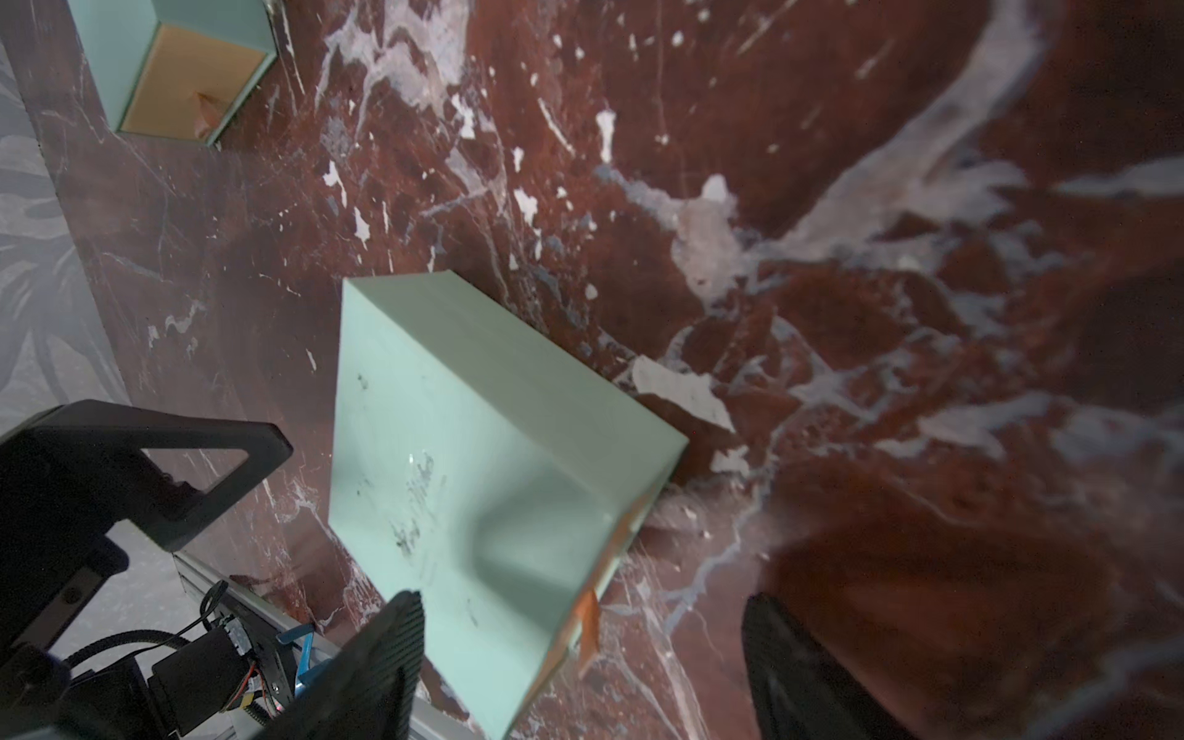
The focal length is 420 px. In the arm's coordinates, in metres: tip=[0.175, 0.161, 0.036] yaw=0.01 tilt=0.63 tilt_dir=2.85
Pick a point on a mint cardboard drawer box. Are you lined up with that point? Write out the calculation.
Mint cardboard drawer box: pixel (503, 466)
Where the gripper would land if lowered vertically: (581, 609)
Gap right in the picture ≈ -0.015 m
Gap up in the picture ≈ 0.032 m
Picture right, in the arm's axes = (cos(yaw), sin(yaw)) = (cos(0.01), sin(0.01)) = (1.000, 0.010)
Picture up, in the arm's axes = (-sin(yaw), cos(yaw)) = (-0.010, 1.000)
Move = gap right × picture right + gap up × picture up = -0.015 × (1.000, 0.010) + 0.032 × (-0.010, 1.000) = (-0.015, 0.032) m
Target = tip + move = (0.175, 0.161) + (-0.015, 0.032) = (0.160, 0.193) m
Distance to move = √((-0.015)² + 0.032²) = 0.035 m
Lined up (within 0.02 m)? 0.035 ≥ 0.02, so no
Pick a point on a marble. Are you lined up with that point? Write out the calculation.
Marble: pixel (861, 232)
Where the gripper would land if lowered vertically: (581, 609)
Gap right in the picture ≈ 0.040 m
Gap up in the picture ≈ 0.078 m
Picture right, in the arm's axes = (cos(yaw), sin(yaw)) = (cos(0.01), sin(0.01)) = (1.000, 0.010)
Picture up, in the arm's axes = (-sin(yaw), cos(yaw)) = (-0.010, 1.000)
Move = gap right × picture right + gap up × picture up = 0.040 × (1.000, 0.010) + 0.078 × (-0.010, 1.000) = (0.039, 0.078) m
Target = tip + move = (0.175, 0.161) + (0.039, 0.078) = (0.214, 0.239) m
Distance to move = √(0.039² + 0.078²) = 0.087 m
Lined up (within 0.02 m)? 0.087 ≥ 0.02, so no
